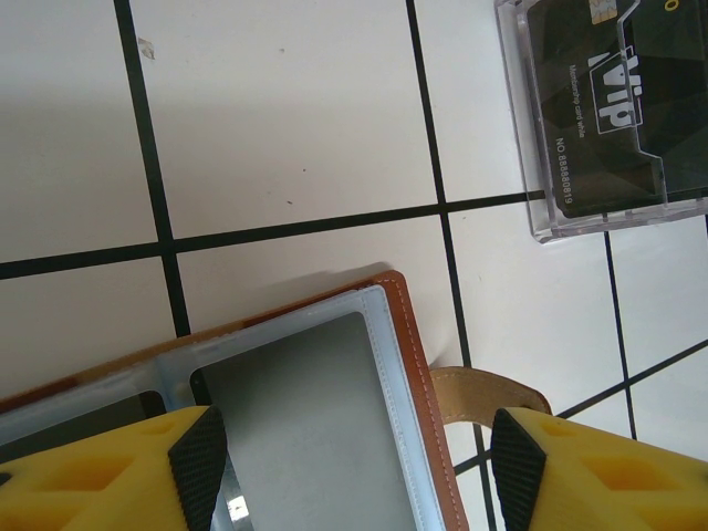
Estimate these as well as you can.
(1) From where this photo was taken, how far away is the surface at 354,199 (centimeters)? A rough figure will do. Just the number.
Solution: 15
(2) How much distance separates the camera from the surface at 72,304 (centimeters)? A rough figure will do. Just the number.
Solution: 11
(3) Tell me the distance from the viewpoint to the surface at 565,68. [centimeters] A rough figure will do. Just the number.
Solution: 18
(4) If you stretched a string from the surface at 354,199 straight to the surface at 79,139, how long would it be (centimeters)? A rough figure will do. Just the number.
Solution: 8
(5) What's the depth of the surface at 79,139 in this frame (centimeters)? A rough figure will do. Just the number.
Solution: 11
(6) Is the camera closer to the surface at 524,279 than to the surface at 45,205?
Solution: No
